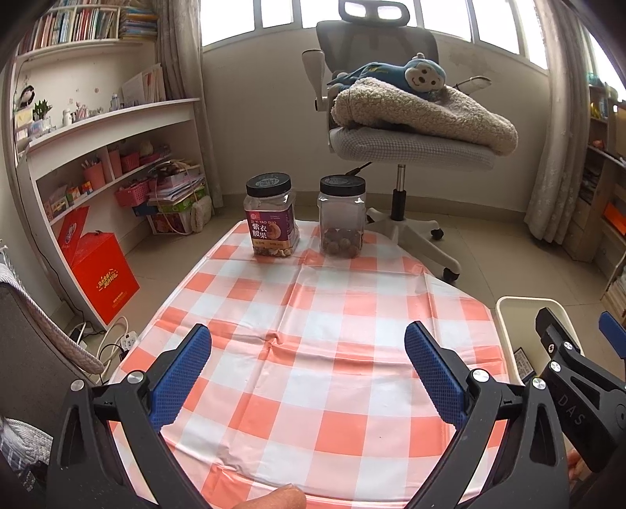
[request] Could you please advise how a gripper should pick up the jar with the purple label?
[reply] Grip its sides firmly, keeping it upright.
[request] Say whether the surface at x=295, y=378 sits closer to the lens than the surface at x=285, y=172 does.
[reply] yes
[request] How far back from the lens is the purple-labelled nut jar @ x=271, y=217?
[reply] 475 millimetres
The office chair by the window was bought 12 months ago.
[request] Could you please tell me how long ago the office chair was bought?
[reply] 12 months ago
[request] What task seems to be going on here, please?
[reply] Possibly handling jars with grippers
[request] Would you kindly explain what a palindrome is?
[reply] A palindrome is a word or phrase that reads the same forwards and backwards.
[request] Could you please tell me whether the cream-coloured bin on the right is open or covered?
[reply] The cream-coloured bin is open at the top.
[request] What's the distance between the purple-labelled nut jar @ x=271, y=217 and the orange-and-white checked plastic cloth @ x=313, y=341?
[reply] 255 millimetres
